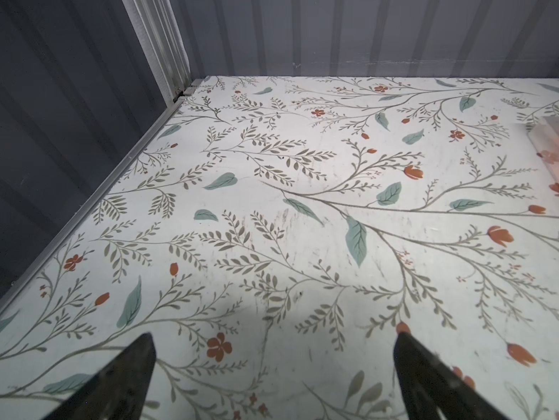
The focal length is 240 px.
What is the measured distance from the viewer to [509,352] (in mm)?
132

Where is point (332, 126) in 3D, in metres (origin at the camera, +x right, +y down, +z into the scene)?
(0.058, -0.087, 0.271)

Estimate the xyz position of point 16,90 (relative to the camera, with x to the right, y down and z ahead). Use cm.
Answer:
(-24.8, -10.5, 22.1)

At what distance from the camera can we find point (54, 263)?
7.36 inches

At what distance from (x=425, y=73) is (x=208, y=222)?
1.215 ft

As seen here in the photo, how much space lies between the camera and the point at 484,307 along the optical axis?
0.146 m

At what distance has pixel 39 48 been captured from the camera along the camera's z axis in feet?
0.776

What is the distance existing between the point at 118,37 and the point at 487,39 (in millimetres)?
485

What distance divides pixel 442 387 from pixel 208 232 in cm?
16.6

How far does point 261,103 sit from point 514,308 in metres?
0.300

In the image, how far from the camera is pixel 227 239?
190 mm

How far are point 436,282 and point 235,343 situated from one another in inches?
5.17

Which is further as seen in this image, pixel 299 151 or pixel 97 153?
pixel 97 153

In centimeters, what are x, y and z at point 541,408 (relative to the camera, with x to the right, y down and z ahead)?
(12.4, 8.8, 11.7)

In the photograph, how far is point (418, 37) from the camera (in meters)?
0.330

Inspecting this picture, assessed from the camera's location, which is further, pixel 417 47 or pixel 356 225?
pixel 417 47

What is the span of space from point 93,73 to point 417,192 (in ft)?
1.253

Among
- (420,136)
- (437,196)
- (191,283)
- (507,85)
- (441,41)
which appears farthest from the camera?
(441,41)

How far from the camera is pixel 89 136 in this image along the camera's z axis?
0.293 metres

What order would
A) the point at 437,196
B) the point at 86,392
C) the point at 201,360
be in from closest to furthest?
the point at 86,392 → the point at 201,360 → the point at 437,196

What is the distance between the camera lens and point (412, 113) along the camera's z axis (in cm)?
27.3

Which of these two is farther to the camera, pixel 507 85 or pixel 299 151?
pixel 507 85

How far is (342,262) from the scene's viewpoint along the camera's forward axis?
17.0 centimetres
